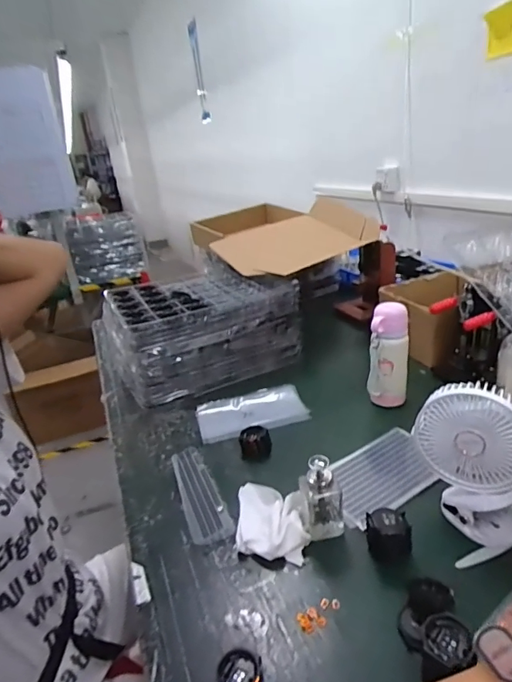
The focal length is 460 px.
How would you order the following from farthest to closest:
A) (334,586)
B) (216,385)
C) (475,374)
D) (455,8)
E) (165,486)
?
(455,8) > (216,385) > (475,374) > (165,486) > (334,586)

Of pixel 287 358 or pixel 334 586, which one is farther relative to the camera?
pixel 287 358

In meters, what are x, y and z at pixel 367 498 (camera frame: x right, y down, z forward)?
(0.177, 0.250, 0.732)

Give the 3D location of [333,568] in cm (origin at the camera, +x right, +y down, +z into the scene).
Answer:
(10.5, 30.7, 62.1)

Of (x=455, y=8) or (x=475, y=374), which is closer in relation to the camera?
(x=475, y=374)

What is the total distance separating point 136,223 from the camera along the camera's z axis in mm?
2757

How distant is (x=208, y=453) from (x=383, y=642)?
433 millimetres

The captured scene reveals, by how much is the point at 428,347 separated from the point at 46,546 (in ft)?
2.832

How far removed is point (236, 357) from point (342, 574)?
0.603 metres

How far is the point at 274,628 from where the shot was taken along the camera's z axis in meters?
0.547

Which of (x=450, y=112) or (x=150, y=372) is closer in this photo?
(x=150, y=372)

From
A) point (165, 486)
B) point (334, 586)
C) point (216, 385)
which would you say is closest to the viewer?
point (334, 586)

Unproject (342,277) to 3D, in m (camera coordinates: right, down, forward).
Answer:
(0.321, -0.236, 1.706)

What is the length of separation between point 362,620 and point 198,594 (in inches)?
8.05

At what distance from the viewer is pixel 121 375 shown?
1.245 m

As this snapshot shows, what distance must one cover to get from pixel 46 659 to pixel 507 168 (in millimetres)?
1650

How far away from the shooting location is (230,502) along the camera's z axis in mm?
733

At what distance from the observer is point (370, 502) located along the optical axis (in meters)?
0.725

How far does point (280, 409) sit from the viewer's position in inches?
39.23

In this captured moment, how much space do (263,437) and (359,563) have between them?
290 mm

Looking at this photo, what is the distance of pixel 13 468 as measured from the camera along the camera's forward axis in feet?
2.026

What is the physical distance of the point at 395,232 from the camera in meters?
1.785

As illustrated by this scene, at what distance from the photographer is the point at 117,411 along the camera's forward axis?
43.37 inches
